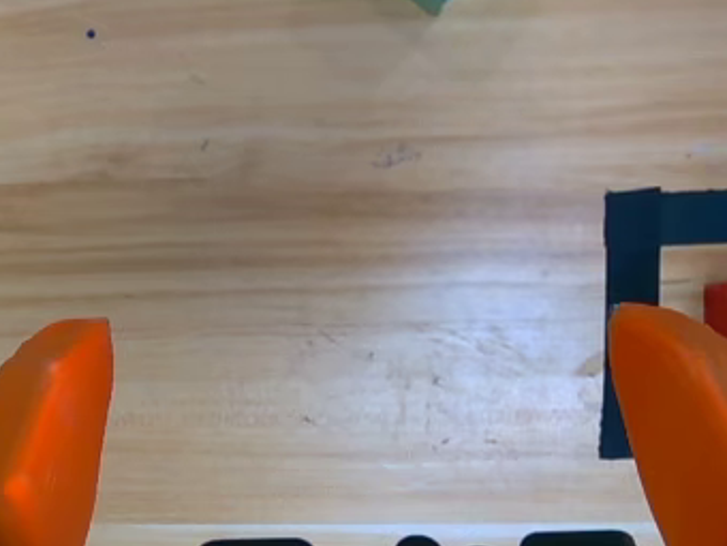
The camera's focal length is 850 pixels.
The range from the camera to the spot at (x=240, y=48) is 309 mm.
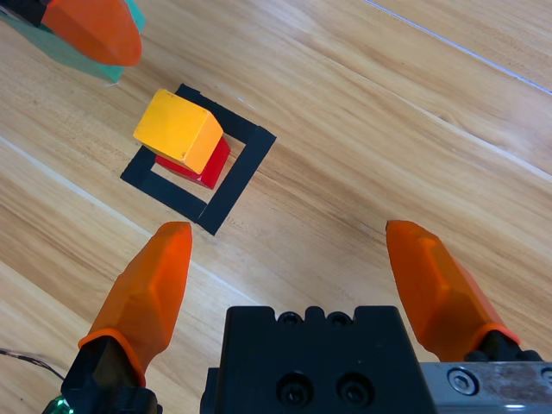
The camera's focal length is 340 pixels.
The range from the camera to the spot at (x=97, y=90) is 313 mm.
